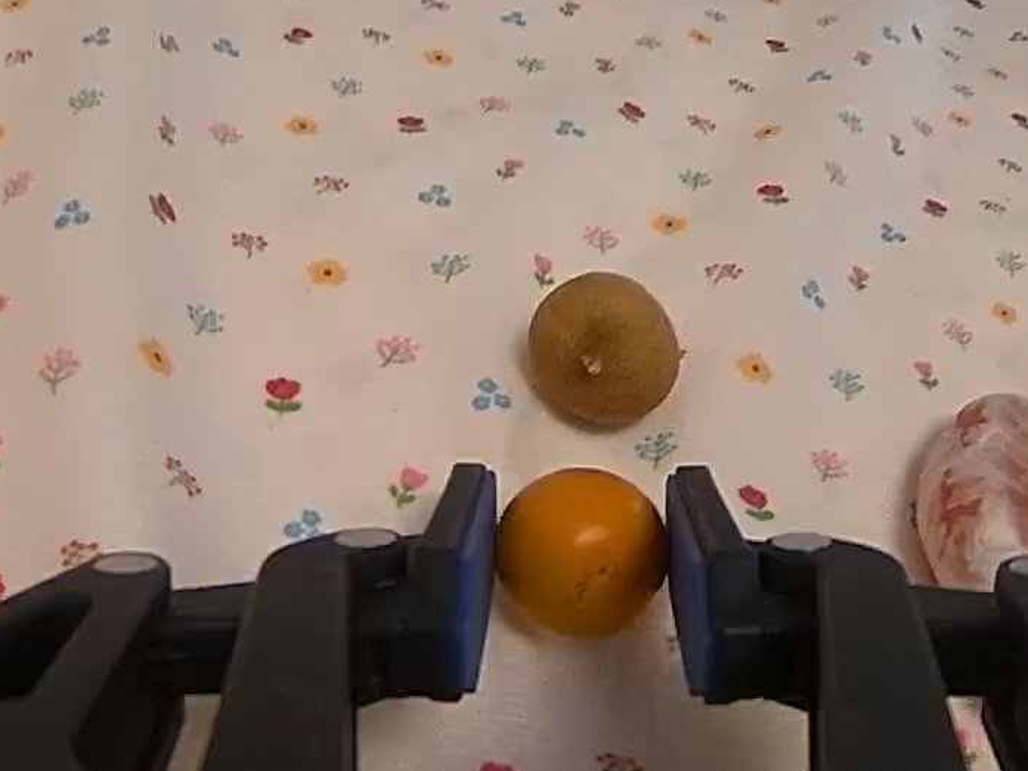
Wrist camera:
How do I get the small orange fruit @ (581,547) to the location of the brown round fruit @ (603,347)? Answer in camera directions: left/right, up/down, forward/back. right 0.4 cm, up 2.1 cm and forward 5.1 cm
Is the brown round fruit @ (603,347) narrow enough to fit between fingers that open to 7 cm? yes
